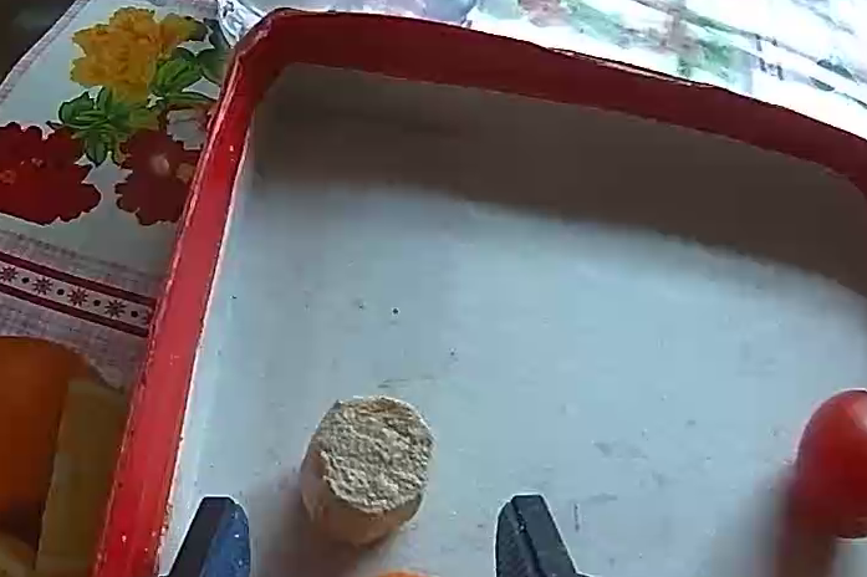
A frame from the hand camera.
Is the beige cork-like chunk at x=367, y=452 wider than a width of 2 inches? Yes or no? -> No
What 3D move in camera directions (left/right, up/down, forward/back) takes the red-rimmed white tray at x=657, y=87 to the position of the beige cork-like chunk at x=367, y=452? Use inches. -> 3.0 inches to the left; 3.3 inches down; 2.1 inches back
